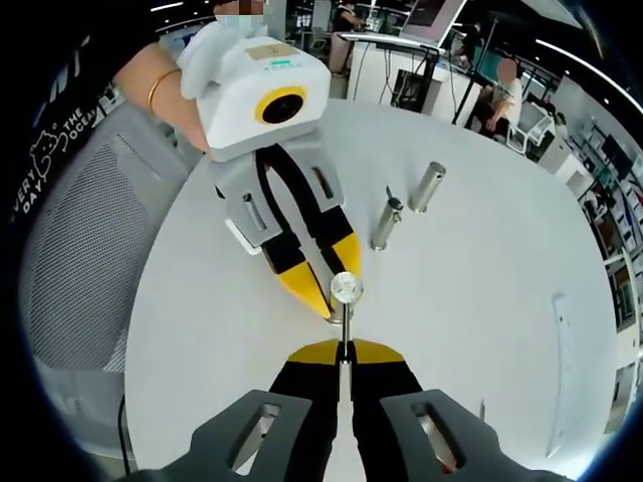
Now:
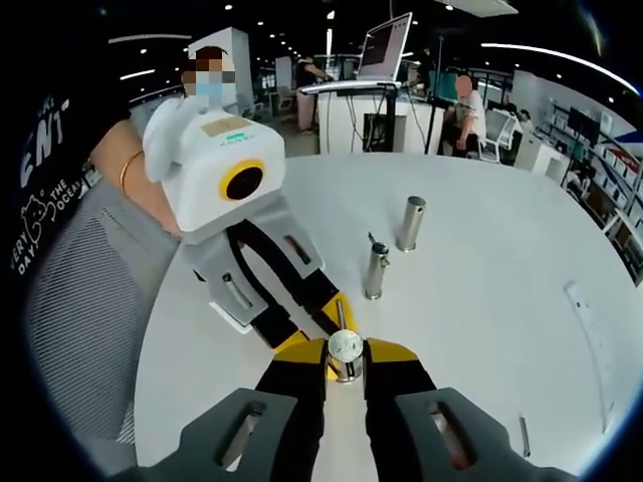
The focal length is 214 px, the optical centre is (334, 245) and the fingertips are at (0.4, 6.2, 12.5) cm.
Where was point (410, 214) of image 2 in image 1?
[428, 178]
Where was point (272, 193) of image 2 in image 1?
[309, 123]
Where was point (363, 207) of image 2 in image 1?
[384, 160]
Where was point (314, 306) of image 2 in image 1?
[326, 242]
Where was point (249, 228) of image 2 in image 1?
[279, 153]
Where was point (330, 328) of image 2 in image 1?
[335, 267]
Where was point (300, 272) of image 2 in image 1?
[321, 205]
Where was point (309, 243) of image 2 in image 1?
[335, 178]
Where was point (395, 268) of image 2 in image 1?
[403, 226]
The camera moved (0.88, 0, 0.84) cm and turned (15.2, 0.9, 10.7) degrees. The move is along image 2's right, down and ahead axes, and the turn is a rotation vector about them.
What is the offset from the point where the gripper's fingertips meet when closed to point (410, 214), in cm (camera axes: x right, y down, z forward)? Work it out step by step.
In image 1: (428, 178)
Lens distortion: small
Corrected for the turn = (428, 178) rotated by (-15.2, -0.9, -10.7) degrees = (411, 222)
Disparity in y = 222 − 214 = 8 px, too small to triangulate
Depth by eye ≈ 20.9 cm
Right of the camera ≈ 7.8 cm
Down from the camera ≈ -3.2 cm
From the fingertips = (right, down, depth) − fingertips = (7.8, -3.2, 20.9) − (0.4, 6.2, 12.5) = (7.4, -9.4, 8.4) cm
Between the fingers? no
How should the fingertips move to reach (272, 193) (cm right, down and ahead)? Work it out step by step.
In image 1: (309, 123)
Lens distortion: too large to triangulate
Depth by eye ≈ 13.3 cm
Right of the camera ≈ -4.1 cm
Down from the camera ≈ -3.4 cm
From the fingertips = (right, down, depth) − fingertips = (-4.1, -3.4, 13.3) − (0.4, 6.2, 12.5) = (-4.5, -9.6, 0.8) cm
Between the fingers? no
